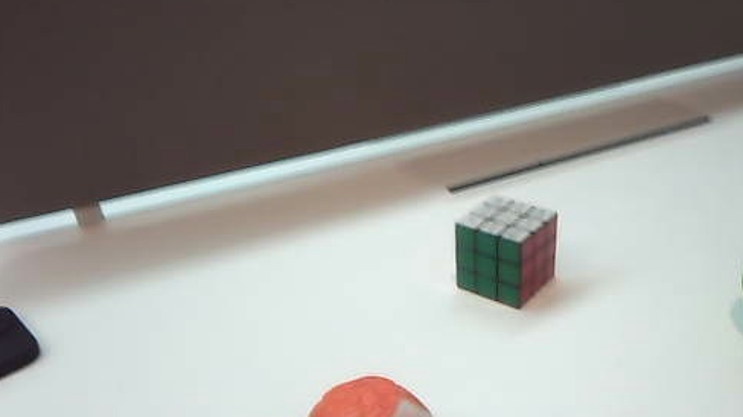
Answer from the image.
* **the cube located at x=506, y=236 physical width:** 7.7 centimeters
